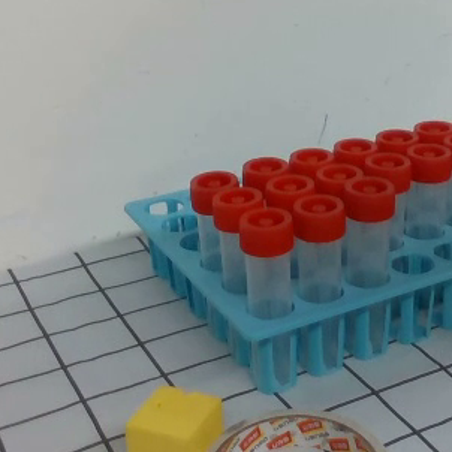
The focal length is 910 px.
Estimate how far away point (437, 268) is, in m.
0.566
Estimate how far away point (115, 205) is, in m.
0.722
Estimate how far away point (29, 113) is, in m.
0.660
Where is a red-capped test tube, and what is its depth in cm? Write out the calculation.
Pixel: (208, 183)
Edge pixels: (199, 252), (217, 170)
Apparent size = sqrt((217 - 199)**2 + (252 - 170)**2) = 84 px
True size ~ 5.2 cm
Depth = focal length * true size / apparent size = 910 * 5.2 / 84 = 56.3 cm
